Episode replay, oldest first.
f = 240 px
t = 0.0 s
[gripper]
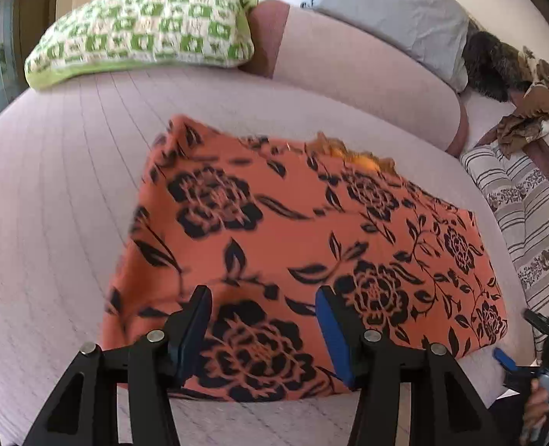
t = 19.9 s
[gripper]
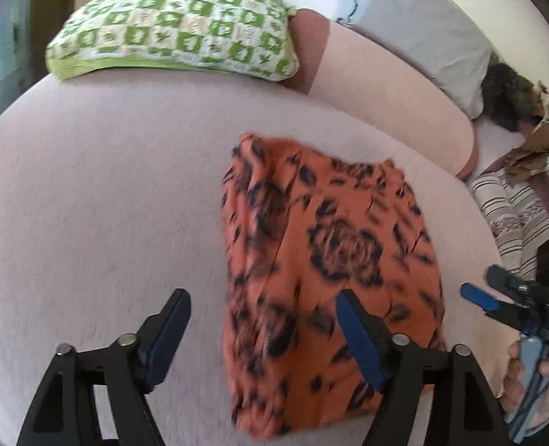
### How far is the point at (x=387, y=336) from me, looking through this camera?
7.4 centimeters.

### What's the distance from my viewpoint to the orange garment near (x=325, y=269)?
18.0 centimeters.

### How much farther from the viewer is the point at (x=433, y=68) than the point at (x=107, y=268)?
39.9 centimeters.

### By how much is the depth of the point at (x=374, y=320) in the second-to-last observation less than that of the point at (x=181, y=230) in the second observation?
2.9 centimeters.

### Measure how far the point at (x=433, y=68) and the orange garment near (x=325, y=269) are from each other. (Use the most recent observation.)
86.4 centimeters.

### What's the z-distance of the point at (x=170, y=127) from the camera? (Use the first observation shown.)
21.2 centimeters.

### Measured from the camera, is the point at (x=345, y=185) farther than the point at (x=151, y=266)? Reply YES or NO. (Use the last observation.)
YES.

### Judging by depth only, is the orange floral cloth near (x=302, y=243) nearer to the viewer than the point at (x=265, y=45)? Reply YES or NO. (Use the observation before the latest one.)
YES.

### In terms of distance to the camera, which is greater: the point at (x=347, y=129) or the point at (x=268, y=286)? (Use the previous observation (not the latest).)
The point at (x=347, y=129).

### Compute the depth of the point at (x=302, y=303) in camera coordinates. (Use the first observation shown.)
16.0 centimeters.

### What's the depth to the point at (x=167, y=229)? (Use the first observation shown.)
16.2 centimeters.

